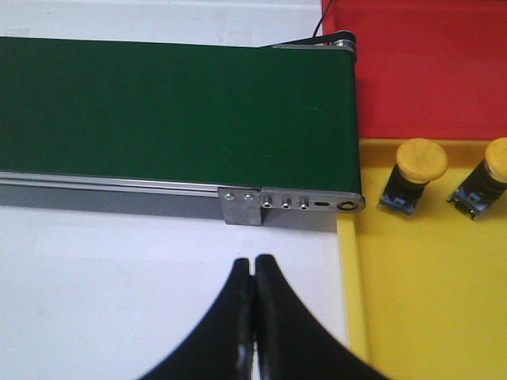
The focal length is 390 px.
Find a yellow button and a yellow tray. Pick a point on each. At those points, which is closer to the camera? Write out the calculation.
Yellow button: pixel (421, 158), depth ~ 30.0 cm
Yellow tray: pixel (425, 276), depth ~ 33.1 cm
Depths: 30.0 < 33.1
Answer: yellow button
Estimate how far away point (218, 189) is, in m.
0.304
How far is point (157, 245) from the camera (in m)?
0.354
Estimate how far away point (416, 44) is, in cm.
46.2
